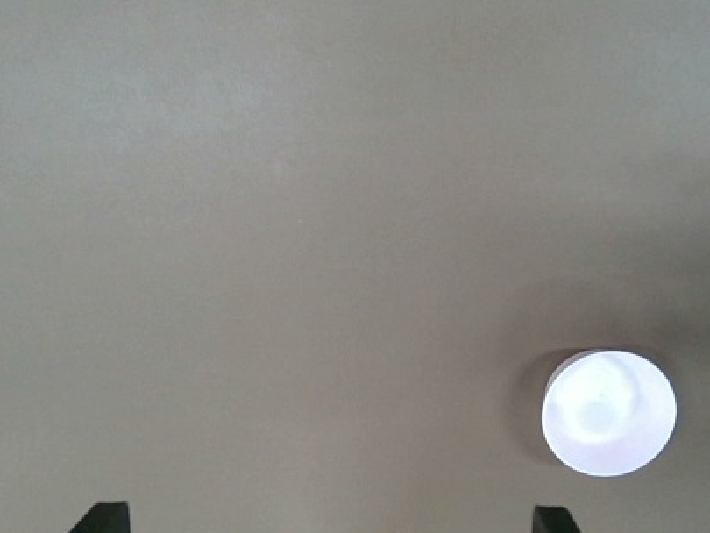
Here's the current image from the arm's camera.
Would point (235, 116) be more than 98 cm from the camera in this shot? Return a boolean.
False
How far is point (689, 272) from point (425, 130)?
Approx. 27.4 cm.
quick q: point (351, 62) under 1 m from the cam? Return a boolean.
True
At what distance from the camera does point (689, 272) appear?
Approx. 61.0 cm.
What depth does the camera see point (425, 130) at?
Approx. 60.6 cm.
